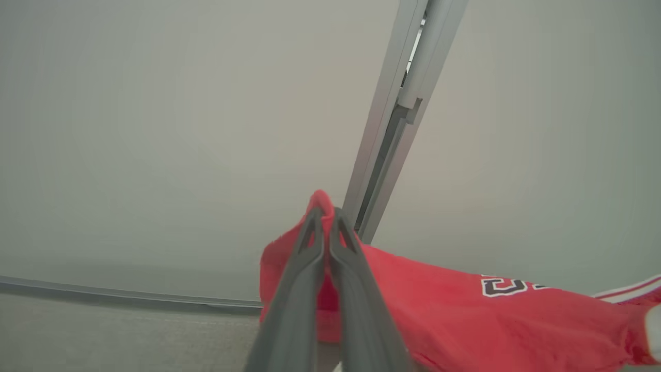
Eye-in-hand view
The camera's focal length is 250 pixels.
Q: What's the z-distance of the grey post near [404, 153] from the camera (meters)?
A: 0.372
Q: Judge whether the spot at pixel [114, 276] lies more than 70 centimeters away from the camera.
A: no
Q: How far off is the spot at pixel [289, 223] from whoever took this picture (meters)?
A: 0.395
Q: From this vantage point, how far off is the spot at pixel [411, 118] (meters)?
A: 0.350
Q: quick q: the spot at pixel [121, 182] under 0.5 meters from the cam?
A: yes
